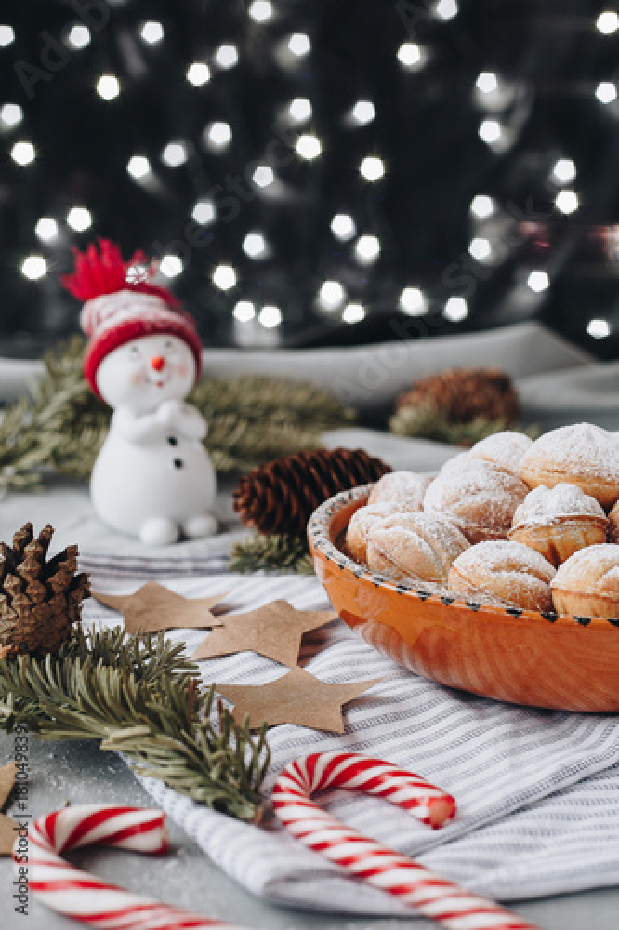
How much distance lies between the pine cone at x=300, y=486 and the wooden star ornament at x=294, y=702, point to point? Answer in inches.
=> 5.6 in
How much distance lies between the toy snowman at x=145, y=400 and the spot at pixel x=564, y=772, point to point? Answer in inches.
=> 10.6 in
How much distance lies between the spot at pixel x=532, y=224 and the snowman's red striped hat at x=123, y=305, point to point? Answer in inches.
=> 12.8 in
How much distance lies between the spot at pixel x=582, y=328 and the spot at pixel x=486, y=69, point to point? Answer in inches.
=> 6.7 in
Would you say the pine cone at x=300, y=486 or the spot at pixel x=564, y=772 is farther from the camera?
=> the pine cone at x=300, y=486
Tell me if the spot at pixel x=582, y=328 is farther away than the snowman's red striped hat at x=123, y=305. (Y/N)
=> Y
